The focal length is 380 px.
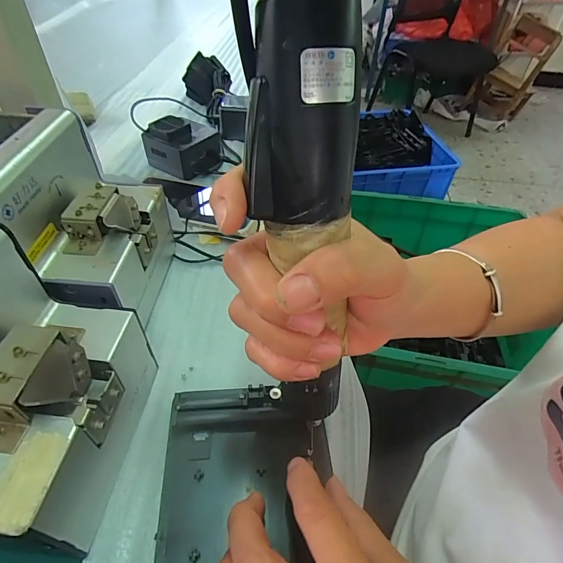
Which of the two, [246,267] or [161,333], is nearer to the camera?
[246,267]

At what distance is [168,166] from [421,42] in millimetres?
2183

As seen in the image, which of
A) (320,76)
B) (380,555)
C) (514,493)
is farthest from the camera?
(514,493)

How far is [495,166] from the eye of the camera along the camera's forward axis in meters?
1.967

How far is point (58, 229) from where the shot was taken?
0.935 ft

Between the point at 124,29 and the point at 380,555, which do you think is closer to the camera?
the point at 380,555

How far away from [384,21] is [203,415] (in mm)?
2696

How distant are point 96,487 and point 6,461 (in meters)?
0.077

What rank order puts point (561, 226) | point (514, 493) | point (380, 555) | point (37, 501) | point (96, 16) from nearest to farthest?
point (37, 501), point (380, 555), point (514, 493), point (561, 226), point (96, 16)

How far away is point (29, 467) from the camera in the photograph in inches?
7.03

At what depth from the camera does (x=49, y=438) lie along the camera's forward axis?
18.8 cm

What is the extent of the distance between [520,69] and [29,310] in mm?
2895

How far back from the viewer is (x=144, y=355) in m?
0.271

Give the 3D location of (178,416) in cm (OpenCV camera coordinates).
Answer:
(-7.2, 9.4, 26.2)

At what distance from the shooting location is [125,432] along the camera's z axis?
0.262 meters

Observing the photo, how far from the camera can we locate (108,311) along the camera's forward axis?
245mm

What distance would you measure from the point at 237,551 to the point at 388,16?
2.810 m

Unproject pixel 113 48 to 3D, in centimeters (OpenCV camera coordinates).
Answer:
(-51.7, -71.8, 115.4)

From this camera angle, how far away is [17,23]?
0.329 m

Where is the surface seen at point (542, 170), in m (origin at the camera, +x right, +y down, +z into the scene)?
(1.377, -0.588, 1.979)

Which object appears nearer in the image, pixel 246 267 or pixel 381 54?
pixel 246 267

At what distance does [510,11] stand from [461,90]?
0.427 meters

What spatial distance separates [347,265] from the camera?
0.476 feet
